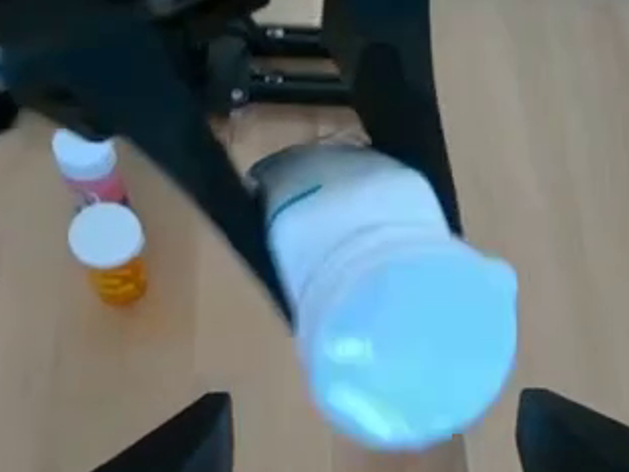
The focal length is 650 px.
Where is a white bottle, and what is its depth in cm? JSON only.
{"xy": [400, 300], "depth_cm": 11.4}
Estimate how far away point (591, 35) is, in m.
0.412
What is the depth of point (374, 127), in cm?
13.9
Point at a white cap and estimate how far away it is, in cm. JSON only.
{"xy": [107, 233], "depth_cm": 41.0}
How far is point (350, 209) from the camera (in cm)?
12.9
